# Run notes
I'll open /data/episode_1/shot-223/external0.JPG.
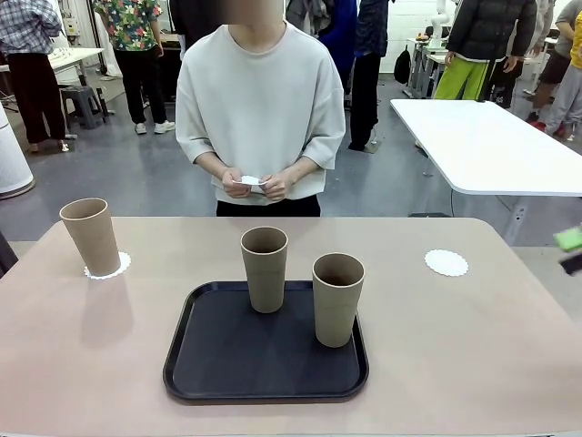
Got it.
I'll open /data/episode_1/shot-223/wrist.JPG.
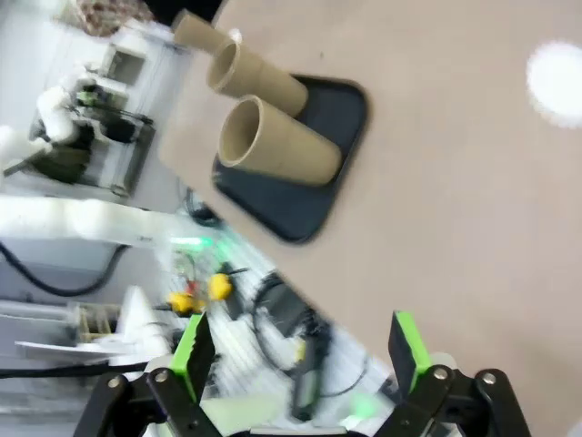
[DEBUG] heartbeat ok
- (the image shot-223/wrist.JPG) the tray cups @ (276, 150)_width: 0.08 metres
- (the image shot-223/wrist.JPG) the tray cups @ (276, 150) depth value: 0.37 metres
